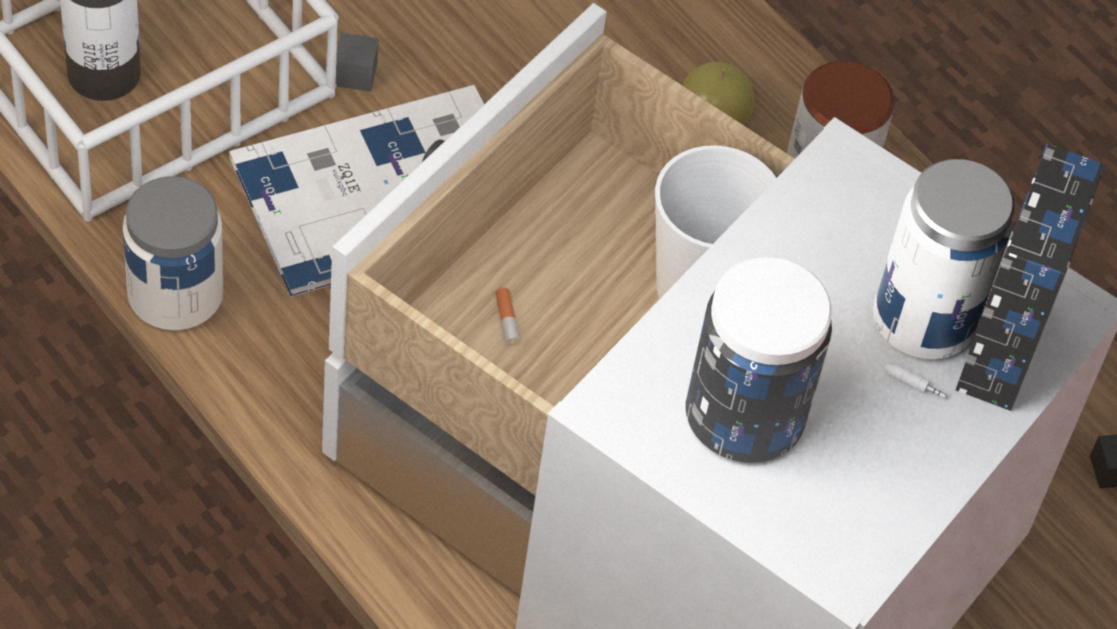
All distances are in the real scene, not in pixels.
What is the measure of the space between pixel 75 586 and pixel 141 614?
0.074 m

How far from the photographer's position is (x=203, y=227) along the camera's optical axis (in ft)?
6.983

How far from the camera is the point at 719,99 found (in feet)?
7.603

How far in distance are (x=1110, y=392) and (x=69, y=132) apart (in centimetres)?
83.7

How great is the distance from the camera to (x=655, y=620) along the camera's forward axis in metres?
1.929

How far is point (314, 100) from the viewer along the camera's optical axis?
233.3cm

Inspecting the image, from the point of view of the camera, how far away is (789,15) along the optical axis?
10.999 ft

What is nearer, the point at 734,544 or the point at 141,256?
the point at 734,544

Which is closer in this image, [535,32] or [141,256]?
[141,256]

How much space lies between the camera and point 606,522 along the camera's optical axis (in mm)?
1883

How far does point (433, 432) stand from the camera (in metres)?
2.155

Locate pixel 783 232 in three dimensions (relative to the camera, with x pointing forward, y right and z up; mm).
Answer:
(1939, 153, 56)

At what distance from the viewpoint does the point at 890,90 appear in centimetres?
226.2

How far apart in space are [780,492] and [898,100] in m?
1.536

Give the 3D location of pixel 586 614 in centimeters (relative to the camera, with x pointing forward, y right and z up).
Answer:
(198.8, 2.0, -20.9)

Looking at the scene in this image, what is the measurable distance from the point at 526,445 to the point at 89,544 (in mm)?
1053

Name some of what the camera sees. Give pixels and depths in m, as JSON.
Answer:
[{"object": "box", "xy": [1030, 276], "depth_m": 1.758}]

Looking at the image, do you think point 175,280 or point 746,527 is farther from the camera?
point 175,280
